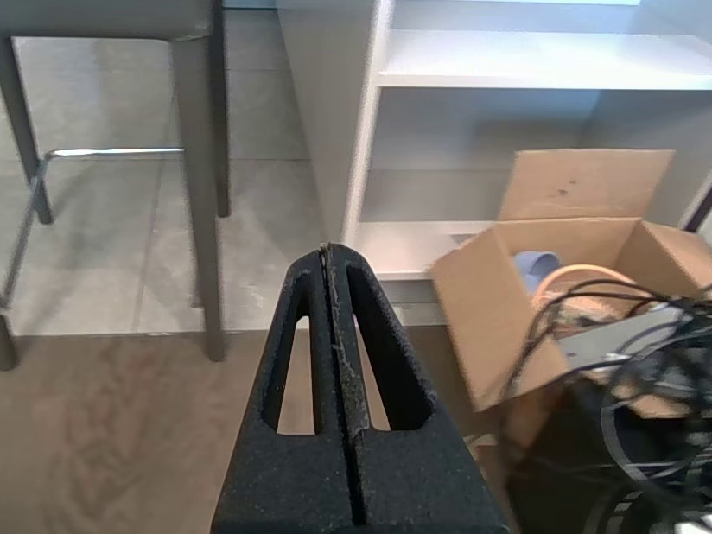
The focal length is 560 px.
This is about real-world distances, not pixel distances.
[request] How much distance lies between point 259,172 and point 654,251, point to point?
[reply] 87.7 centimeters
[request] What's the depth to point 150,340?
[reply] 95.3 centimeters
[request] Is it the case that point 259,172 is closer to the camera than point 654,251?
[reply] no
[request] At what distance from the camera does point 329,195 appear?
[reply] 103.2 centimeters
